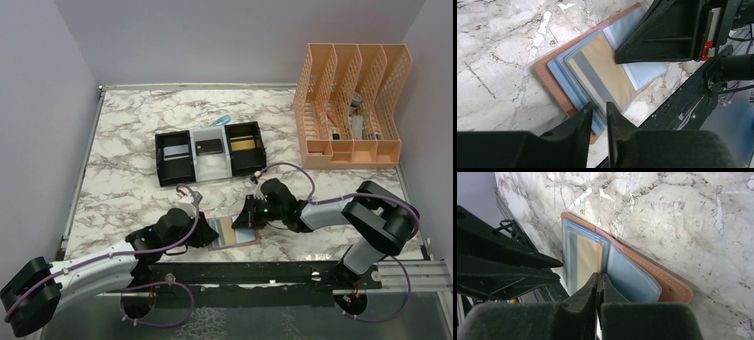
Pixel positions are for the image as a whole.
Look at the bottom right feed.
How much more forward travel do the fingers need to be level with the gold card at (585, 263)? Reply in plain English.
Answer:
0.8in or so.
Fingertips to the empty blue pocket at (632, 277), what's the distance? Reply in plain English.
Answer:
1.5in from the fingertips.
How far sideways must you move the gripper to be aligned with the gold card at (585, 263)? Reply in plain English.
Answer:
Probably 0.7in left.
